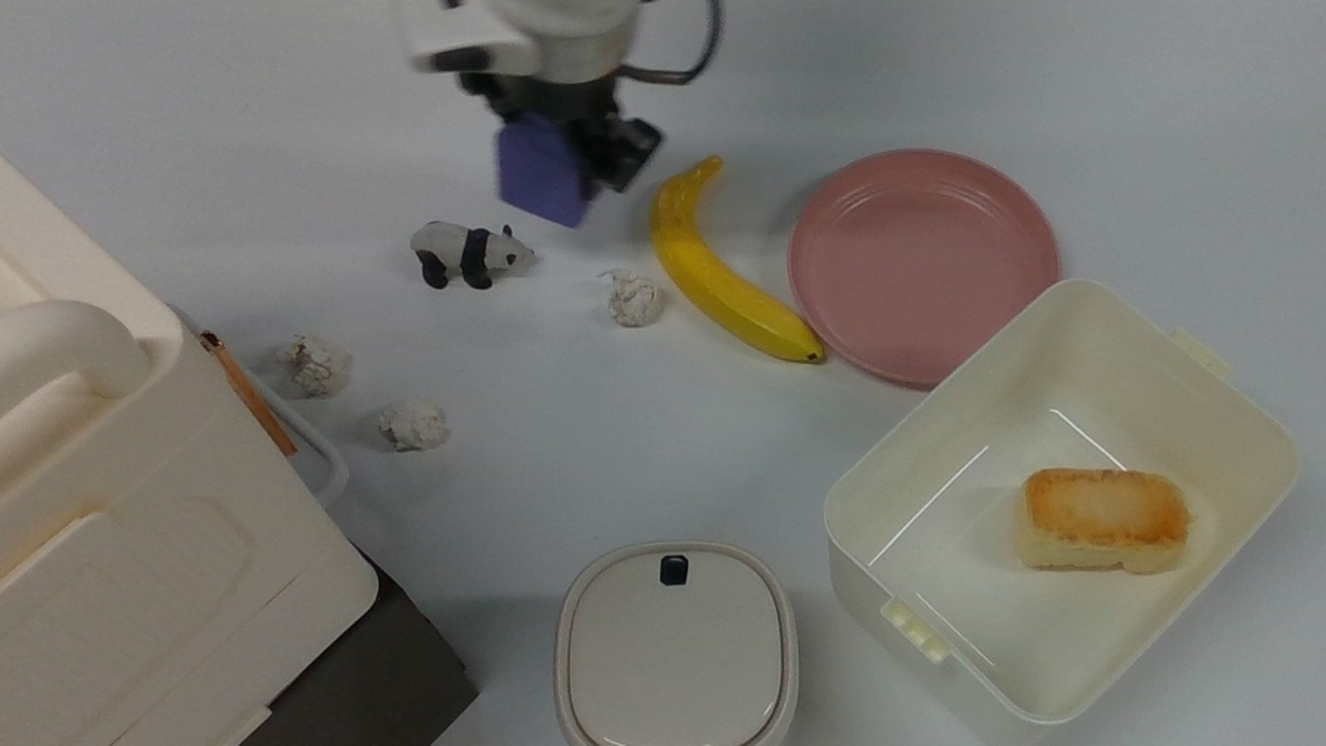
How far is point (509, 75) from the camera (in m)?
0.749
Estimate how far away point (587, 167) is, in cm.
84.9
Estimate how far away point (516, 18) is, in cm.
67.3
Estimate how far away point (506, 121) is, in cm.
86.4
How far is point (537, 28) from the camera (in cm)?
67.5
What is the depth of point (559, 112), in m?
0.765
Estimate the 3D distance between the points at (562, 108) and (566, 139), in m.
0.062
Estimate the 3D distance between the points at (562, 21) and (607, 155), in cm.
19.1
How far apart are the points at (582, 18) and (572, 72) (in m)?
0.050
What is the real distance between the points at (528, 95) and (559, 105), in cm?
1.9
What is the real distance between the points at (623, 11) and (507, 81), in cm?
11.0
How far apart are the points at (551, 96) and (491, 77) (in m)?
0.124
